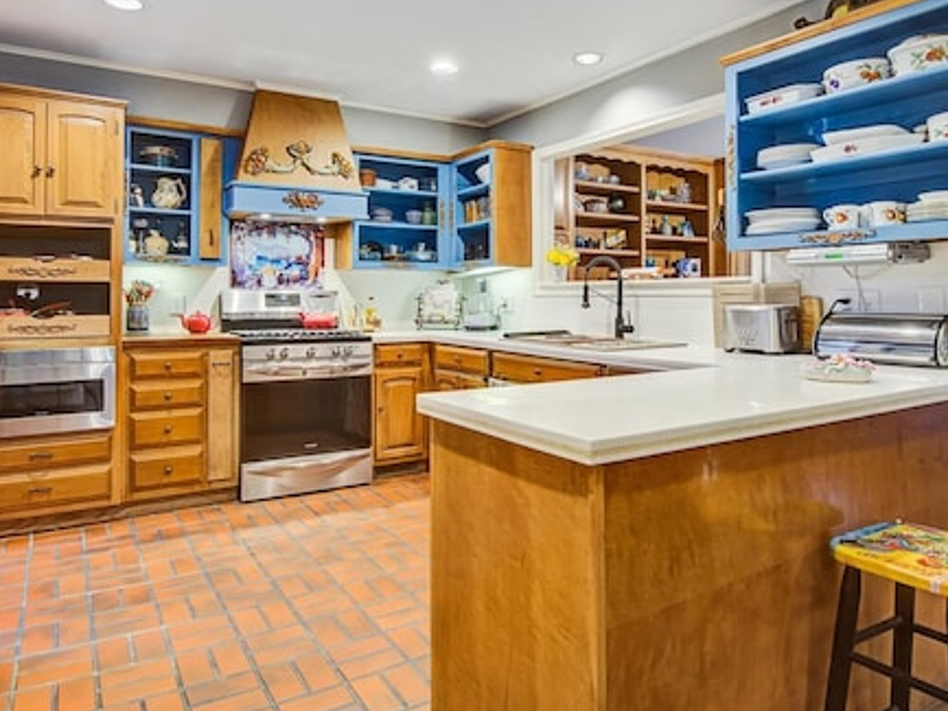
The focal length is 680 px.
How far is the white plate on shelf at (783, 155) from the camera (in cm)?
279.8
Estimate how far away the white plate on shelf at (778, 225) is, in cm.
276.4
